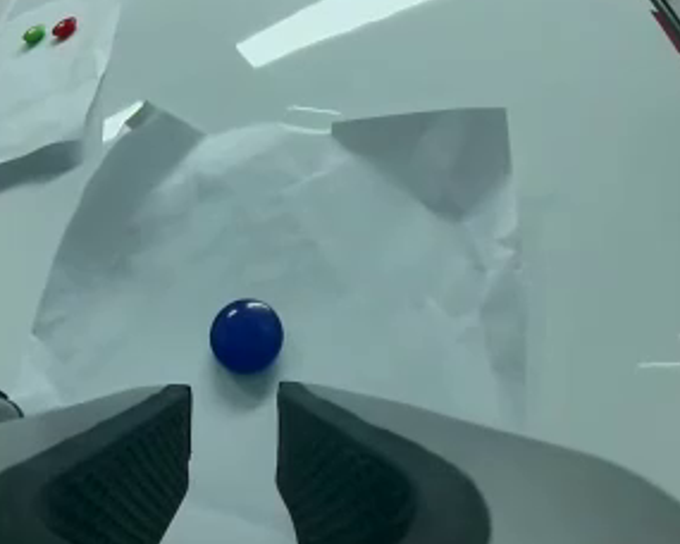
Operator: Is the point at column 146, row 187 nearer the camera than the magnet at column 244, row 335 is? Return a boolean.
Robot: false
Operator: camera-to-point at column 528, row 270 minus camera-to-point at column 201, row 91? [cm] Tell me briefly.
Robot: About -4.6 centimetres.
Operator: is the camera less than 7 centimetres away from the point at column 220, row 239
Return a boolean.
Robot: false
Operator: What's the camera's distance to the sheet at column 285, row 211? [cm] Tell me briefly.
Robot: 16.8 centimetres, roughly.
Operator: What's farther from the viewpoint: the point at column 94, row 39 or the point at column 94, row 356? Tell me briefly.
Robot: The point at column 94, row 39 sits farther back.
